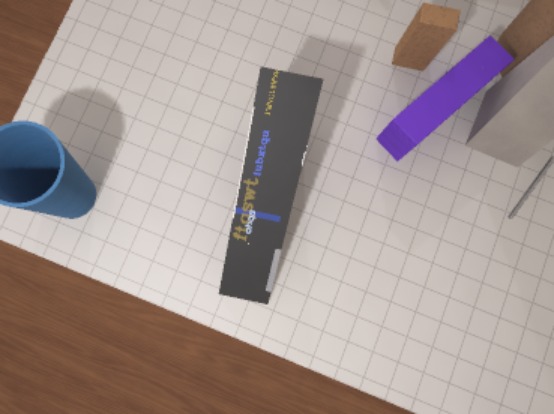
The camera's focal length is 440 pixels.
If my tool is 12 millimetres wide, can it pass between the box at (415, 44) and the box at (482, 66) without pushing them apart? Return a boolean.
true
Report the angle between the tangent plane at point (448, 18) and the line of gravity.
~88°
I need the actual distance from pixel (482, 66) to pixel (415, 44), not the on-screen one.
~61 millimetres
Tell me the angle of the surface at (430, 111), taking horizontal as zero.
~0°
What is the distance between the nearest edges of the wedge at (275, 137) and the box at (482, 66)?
~72 millimetres
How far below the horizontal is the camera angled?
~77°
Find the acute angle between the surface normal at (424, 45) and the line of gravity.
~90°
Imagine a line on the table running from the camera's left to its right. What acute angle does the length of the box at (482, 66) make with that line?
~42°
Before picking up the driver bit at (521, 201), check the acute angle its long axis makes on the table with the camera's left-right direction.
~52°
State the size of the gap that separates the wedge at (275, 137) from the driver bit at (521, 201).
~206 millimetres
